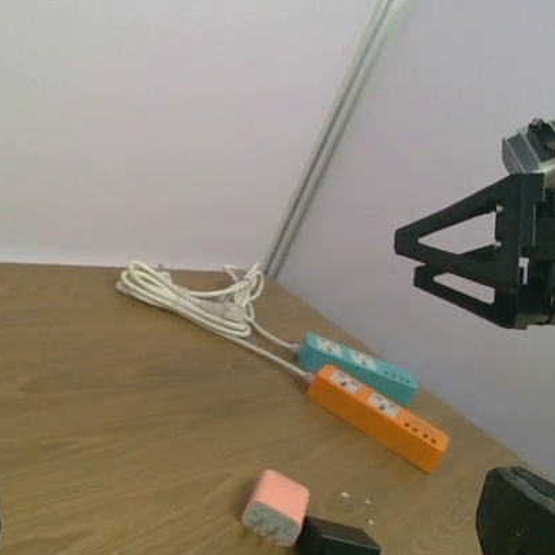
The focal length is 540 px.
On a centred gripper, which side is a bumper pad against the teal power strip seen at (390,381) least needed, left or right? Answer: left
If the teal power strip seen at (390,381) slid sideways at a constant speed, which way, left or right, would get it out of the photo sooner? Answer: right
Would the black plug lead if the orange power strip seen at (336,392) and the black plug got reeled in toward the camera together? Answer: yes
